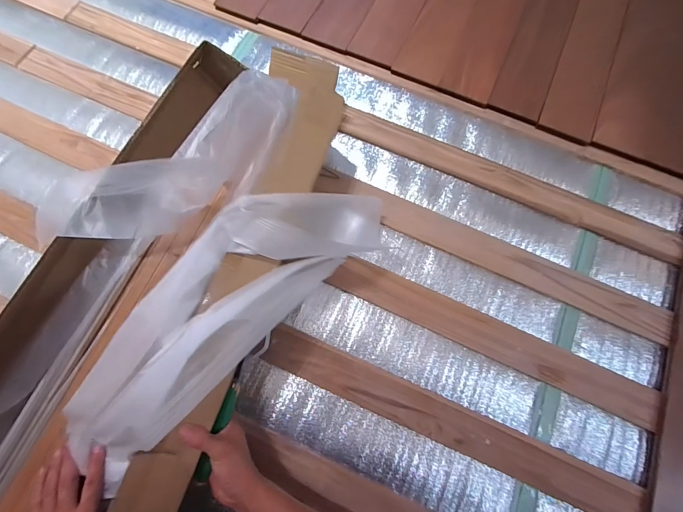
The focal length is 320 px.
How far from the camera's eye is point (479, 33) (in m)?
0.854

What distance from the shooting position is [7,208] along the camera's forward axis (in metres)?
0.723

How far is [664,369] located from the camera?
0.626m

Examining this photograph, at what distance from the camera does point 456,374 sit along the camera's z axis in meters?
0.638

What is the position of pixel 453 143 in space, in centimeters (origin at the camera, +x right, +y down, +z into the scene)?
(28.2, -28.3, 80.6)

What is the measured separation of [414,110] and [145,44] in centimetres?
72.2

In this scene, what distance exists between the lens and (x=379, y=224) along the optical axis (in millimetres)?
716

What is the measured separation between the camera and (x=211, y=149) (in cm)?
50.4

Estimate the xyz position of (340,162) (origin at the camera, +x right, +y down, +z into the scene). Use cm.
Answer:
(-0.3, -22.7, 78.0)

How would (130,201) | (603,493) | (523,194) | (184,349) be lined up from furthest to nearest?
(523,194), (603,493), (130,201), (184,349)

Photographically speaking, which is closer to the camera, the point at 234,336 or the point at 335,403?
the point at 234,336

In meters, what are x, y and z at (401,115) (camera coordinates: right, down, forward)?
(0.153, -0.355, 0.810)

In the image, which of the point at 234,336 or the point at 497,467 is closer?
the point at 234,336

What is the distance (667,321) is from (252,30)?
3.907ft

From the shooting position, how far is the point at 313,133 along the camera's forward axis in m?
0.581

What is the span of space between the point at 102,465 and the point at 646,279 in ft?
3.474

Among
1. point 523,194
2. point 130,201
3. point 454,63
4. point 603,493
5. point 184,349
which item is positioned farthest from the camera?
point 454,63

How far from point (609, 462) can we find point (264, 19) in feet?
4.152

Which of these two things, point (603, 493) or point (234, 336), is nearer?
point (234, 336)

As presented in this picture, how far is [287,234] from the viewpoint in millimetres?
536

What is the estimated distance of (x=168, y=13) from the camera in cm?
86.3

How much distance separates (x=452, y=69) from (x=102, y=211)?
841mm

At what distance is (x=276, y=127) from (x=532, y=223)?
58.8 centimetres
